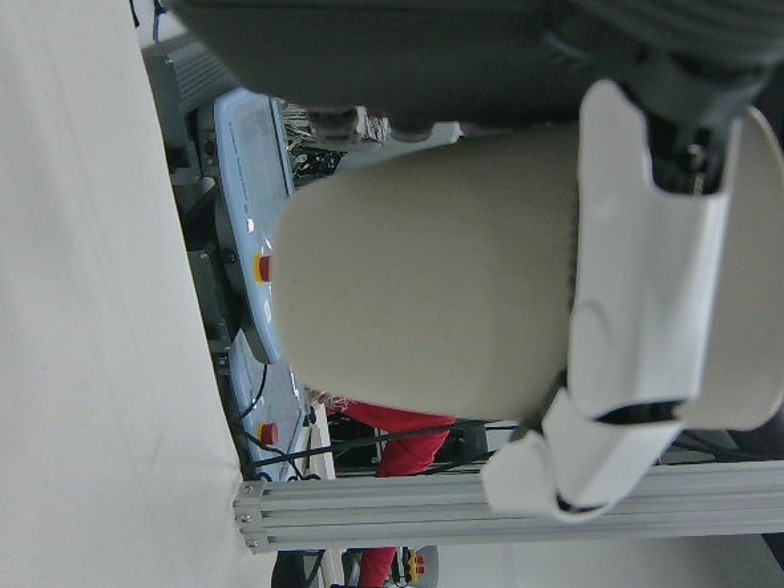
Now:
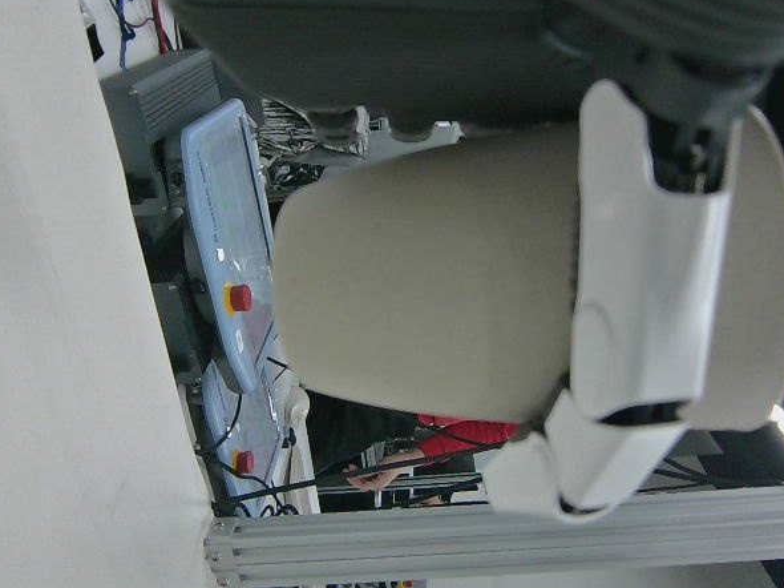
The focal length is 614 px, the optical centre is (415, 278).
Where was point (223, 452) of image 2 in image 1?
[249, 424]
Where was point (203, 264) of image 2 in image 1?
[234, 233]
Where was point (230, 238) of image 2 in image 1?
[259, 210]
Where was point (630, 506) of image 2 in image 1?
[653, 476]
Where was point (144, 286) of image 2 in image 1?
[180, 250]
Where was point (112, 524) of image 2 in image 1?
[150, 476]
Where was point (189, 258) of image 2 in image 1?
[220, 228]
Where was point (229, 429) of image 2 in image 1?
[254, 401]
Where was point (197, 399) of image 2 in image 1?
[224, 370]
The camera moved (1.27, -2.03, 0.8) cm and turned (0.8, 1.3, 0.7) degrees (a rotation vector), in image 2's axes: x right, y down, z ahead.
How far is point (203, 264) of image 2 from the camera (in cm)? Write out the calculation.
In image 1: (234, 233)
Lens distortion: small
Without the rotation = (234, 233) rotated by (-0.8, -1.3, -0.7) degrees = (218, 244)
Shift in y = 244 - 264 = -20 px
Pixels from centre = 244 - 278 = -34 px
Depth = (focal length * move down - pixels from centre * move ahead) / shift = (614 * (-2.03) - (-34) * 0.8) / (-20) = (-1246.42 - (-27.2)) / (-20) = -1219.22 / (-20) = 61.0 cm
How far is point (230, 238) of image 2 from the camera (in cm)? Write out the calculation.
In image 1: (259, 210)
Lens distortion: small
Without the rotation = (259, 210) rotated by (-0.8, -1.3, -0.7) degrees = (244, 220)
Shift in y = 220 - 238 = -18 px
Pixels from centre = 220 - 278 = -58 px
Depth = (focal length * move down - pixels from centre * move ahead) / shift = (614 * (-2.03) - (-58) * 0.8) / (-18) = (-1246.42 - (-46.4)) / (-18) = -1200.02 / (-18) = 66.7 cm
